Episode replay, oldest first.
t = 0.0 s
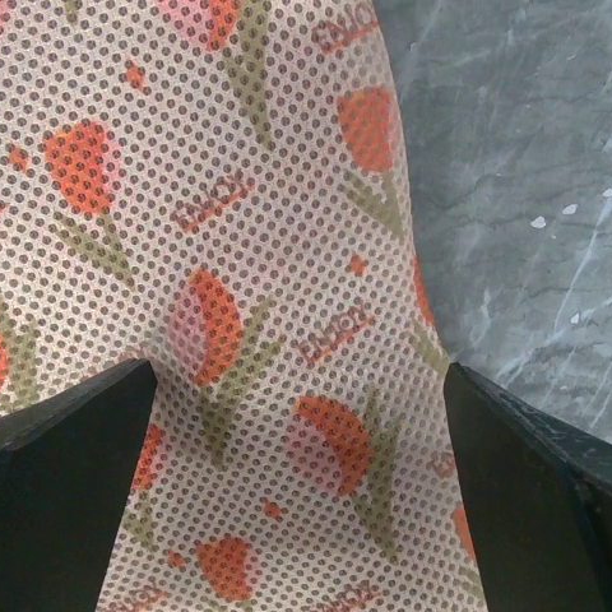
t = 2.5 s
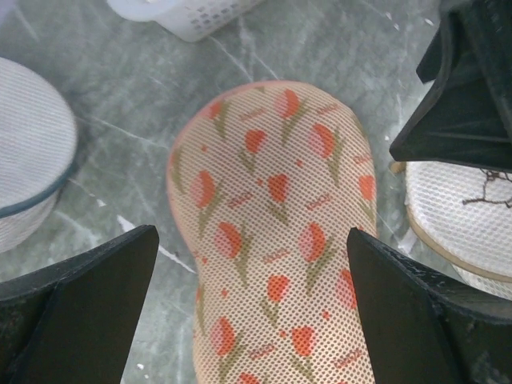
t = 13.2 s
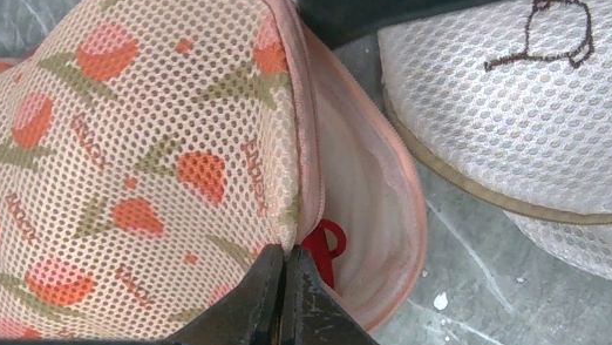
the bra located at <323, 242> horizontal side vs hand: right
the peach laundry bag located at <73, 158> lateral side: left
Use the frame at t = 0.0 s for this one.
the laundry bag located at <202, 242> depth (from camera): 139 mm
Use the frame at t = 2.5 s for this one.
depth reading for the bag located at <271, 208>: 289 mm
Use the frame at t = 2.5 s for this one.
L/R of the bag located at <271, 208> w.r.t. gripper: right
